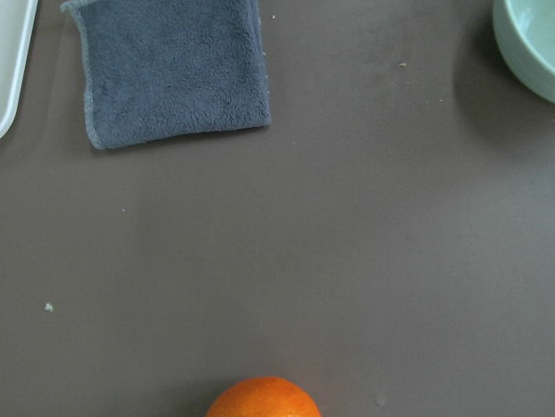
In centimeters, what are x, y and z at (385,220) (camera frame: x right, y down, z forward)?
(7.1, 0.8, 27.0)

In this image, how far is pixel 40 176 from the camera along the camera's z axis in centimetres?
28.9

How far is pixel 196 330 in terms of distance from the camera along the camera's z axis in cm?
26.7

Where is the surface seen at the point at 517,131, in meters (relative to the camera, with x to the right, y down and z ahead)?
(0.159, -0.051, 0.272)

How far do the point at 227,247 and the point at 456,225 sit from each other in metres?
0.150

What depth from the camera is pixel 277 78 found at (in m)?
0.289

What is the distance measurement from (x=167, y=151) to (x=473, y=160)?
20.6 centimetres

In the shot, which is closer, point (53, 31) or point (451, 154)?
point (451, 154)

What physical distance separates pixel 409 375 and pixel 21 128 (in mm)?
312

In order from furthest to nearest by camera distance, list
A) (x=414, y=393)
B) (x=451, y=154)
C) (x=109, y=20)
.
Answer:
1. (x=109, y=20)
2. (x=451, y=154)
3. (x=414, y=393)

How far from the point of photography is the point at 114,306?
0.272 m

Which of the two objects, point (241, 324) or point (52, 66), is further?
point (52, 66)

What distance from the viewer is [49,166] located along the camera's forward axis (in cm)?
29.0

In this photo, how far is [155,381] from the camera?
0.263m

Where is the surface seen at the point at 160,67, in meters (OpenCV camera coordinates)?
(-0.081, -0.097, 0.284)

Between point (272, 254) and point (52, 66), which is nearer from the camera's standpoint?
point (272, 254)

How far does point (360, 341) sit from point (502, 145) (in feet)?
0.522

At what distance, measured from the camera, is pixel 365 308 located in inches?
10.32

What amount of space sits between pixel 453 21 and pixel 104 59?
245 millimetres

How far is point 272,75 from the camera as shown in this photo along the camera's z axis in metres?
0.289

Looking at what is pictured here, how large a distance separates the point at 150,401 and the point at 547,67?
302 millimetres

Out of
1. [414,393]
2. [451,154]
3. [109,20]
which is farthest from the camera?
[109,20]

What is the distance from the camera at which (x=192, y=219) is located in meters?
0.278
